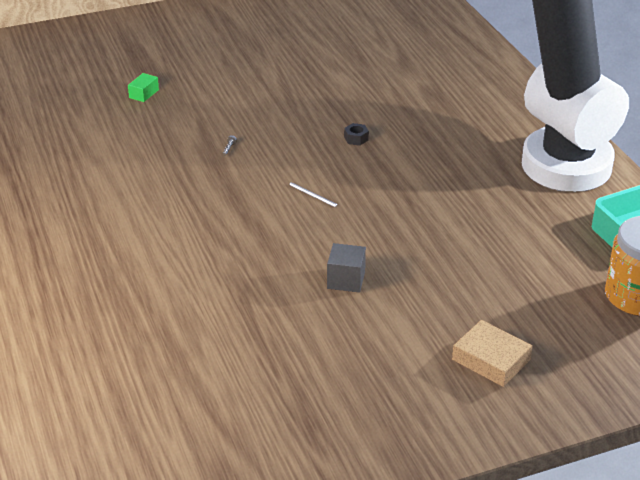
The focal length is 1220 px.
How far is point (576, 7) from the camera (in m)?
1.526
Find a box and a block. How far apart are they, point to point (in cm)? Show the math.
Box: at (492, 352), depth ≈ 141.2 cm
Block: at (346, 267), depth ≈ 151.2 cm
Difference in the image plane ≈ 19.2 cm
Depth difference = 151.2 - 141.2 = 10.0 cm
Straight-line distance = √(difference in the image plane² + depth difference²) = √(19.2² + 10.0²) = 21.6 cm
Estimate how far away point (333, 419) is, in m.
1.362
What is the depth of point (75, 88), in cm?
192.7
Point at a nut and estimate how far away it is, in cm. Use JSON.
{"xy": [356, 134], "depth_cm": 179.0}
